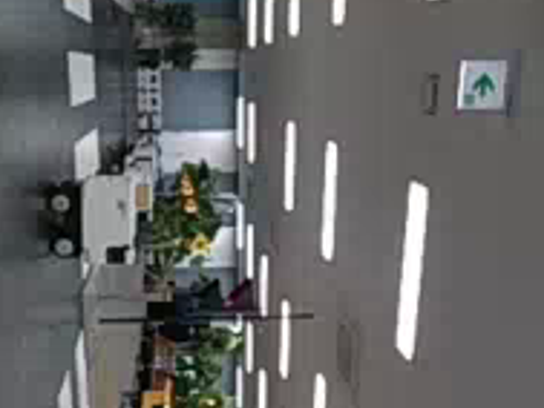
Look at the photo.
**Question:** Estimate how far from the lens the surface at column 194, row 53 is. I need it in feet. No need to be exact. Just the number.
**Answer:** 48

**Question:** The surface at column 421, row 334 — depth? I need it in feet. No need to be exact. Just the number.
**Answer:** 14

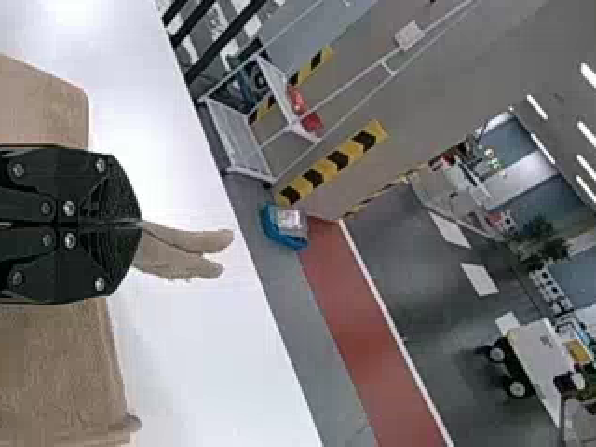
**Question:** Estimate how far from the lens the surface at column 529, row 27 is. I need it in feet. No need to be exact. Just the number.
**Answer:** 6

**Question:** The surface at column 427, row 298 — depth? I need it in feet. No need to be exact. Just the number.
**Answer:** 13

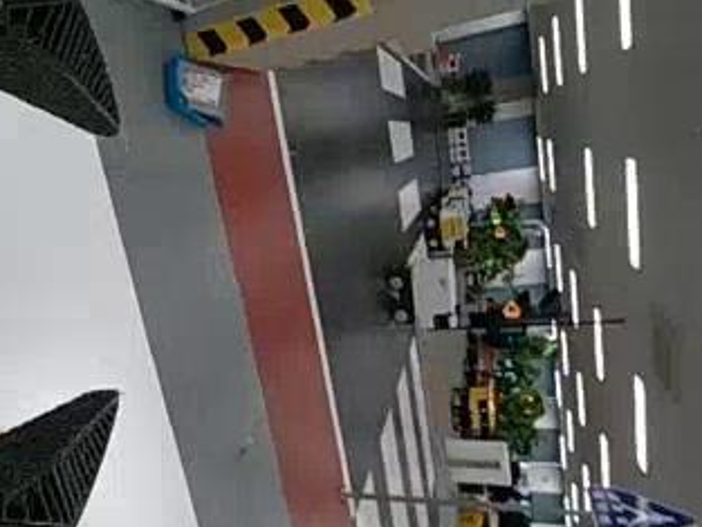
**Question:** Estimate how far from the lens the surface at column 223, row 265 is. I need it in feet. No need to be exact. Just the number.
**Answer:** 7

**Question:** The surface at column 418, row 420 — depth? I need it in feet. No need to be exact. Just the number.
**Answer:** 21

